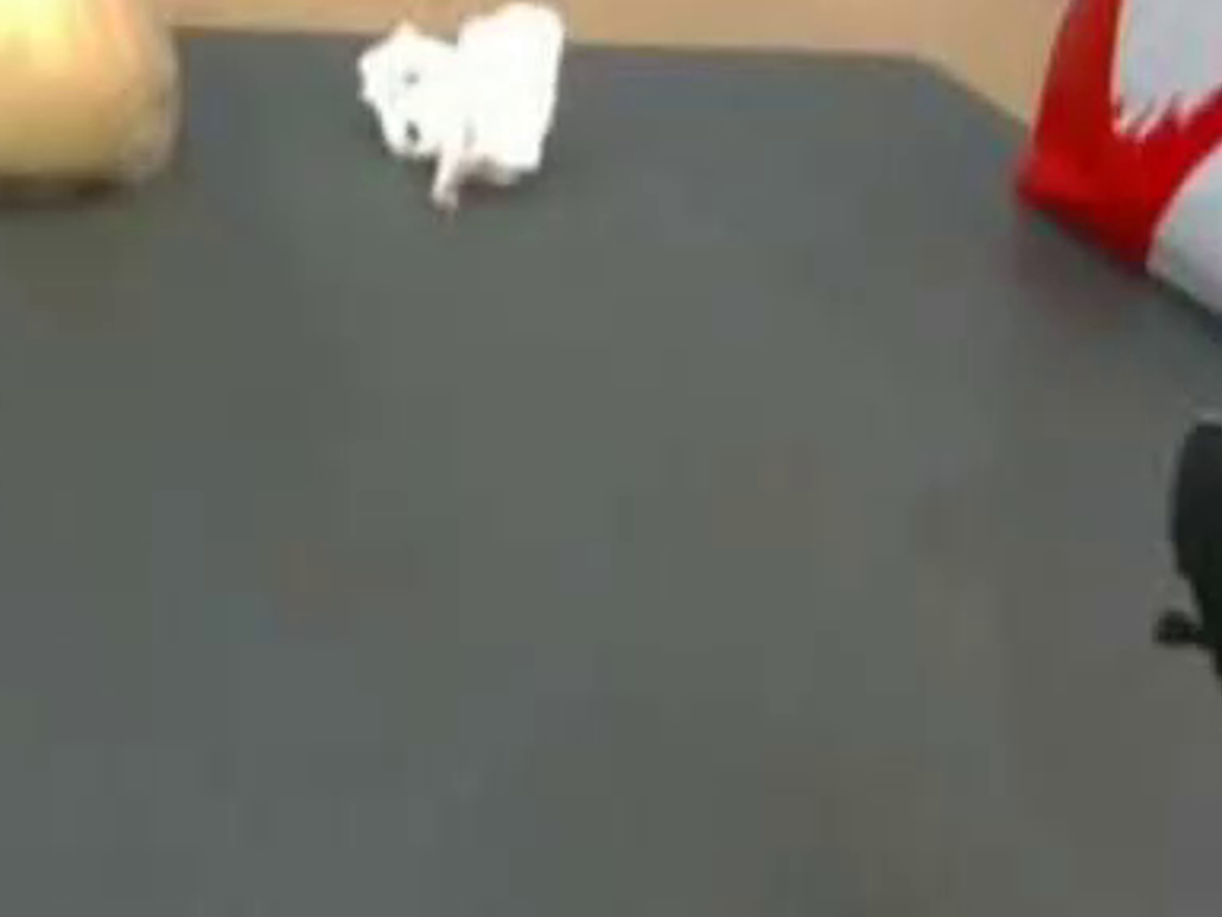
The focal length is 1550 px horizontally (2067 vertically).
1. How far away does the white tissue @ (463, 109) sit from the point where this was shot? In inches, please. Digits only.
17.5
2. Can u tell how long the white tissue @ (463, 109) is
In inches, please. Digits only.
2.1
